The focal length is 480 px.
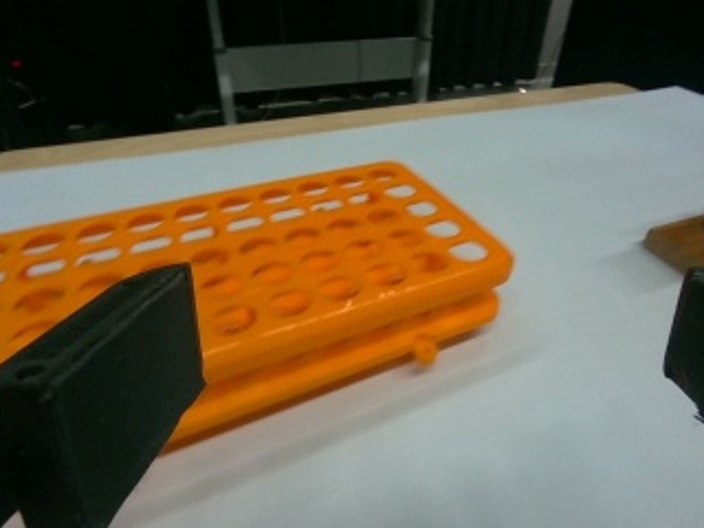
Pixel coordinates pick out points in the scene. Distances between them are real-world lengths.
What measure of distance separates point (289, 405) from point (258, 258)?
0.068 m

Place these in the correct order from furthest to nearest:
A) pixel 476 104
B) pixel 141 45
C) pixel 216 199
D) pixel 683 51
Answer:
pixel 141 45 > pixel 683 51 > pixel 476 104 > pixel 216 199

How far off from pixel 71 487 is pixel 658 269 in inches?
13.07

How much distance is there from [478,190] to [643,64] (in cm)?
114.9

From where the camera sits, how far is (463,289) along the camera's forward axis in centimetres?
21.5

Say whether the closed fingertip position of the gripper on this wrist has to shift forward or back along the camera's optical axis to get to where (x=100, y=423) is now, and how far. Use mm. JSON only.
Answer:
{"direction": "back", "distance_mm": 48}

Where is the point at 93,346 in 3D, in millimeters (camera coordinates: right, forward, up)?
(-33, 64, -11)

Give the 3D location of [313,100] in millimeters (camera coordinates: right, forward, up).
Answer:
(-177, 2259, 768)

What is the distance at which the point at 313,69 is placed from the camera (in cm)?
175.5

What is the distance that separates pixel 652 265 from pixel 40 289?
33.9cm

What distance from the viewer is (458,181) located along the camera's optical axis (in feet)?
1.274

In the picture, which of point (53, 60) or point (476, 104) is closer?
point (476, 104)

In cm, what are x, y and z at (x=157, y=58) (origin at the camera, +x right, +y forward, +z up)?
(-59.1, 150.0, 62.8)

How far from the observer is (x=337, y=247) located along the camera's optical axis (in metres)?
0.231

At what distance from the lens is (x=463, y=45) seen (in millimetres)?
2312

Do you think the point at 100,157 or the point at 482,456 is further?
the point at 100,157

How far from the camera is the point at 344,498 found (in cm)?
18.1

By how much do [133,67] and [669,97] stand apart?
60.46 inches

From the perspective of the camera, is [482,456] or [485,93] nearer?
[482,456]

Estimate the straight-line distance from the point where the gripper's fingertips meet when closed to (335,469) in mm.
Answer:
110

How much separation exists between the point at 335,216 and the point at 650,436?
0.180 metres

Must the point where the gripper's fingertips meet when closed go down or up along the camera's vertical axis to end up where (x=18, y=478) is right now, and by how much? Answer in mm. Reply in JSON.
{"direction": "down", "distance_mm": 18}

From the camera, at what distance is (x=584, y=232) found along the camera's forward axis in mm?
329

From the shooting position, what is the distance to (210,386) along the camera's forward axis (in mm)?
189

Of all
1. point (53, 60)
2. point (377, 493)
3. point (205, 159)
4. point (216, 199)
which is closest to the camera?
point (377, 493)

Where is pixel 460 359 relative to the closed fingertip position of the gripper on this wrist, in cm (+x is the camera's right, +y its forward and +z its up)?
(3.6, 12.3, -4.0)

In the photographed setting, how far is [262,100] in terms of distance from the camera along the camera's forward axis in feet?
7.152
